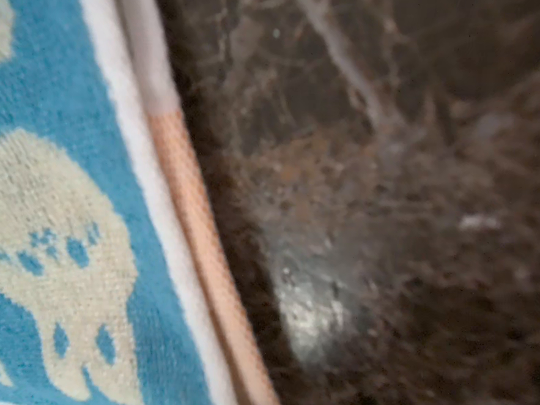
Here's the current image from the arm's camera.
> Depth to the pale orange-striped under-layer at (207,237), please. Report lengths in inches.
Close to 3.1 in.
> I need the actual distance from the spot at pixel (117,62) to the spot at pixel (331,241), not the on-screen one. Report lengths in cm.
4.8 cm or so.
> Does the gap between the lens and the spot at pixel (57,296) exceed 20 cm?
no
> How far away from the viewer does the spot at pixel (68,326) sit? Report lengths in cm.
It's roughly 10.2 cm from the lens.
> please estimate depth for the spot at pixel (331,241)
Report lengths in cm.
The camera is 7.2 cm from the spot at pixel (331,241).
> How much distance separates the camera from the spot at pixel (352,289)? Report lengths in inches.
Looks like 2.8 in.
